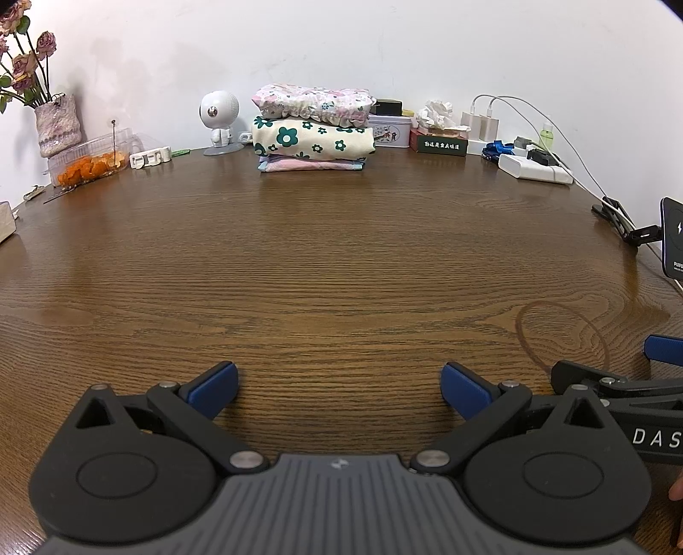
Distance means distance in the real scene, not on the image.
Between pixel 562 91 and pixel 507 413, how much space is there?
847 mm

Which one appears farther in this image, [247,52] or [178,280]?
[247,52]

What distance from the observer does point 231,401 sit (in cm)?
14.8

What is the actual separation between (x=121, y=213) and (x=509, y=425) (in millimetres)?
464

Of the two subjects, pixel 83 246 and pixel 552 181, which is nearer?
pixel 83 246

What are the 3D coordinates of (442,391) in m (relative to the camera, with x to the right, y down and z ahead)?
(0.047, 0.049, 0.144)

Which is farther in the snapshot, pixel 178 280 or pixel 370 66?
pixel 370 66

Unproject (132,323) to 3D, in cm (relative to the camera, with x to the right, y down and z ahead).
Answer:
(-14.7, 2.4, 18.8)

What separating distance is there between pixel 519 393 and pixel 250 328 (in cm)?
15.2

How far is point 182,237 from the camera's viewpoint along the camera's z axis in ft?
0.935

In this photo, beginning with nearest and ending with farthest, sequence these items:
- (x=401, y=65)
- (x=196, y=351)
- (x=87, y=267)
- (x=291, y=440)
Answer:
(x=291, y=440) < (x=196, y=351) < (x=87, y=267) < (x=401, y=65)

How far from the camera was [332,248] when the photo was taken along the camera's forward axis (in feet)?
0.868

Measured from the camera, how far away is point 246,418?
0.140 meters

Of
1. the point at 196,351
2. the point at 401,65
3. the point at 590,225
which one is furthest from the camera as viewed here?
the point at 401,65

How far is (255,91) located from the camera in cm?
58.4

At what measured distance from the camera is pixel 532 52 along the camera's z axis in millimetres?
491

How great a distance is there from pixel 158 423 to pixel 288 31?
28.48 inches

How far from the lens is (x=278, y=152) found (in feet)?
1.379

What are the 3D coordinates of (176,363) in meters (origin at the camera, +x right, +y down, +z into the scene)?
(-0.097, 0.042, 0.165)

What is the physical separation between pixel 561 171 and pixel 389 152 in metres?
0.335

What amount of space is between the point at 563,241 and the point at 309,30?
2.024 ft

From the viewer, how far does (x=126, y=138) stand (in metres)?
0.585

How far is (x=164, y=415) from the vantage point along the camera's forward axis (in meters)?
0.074
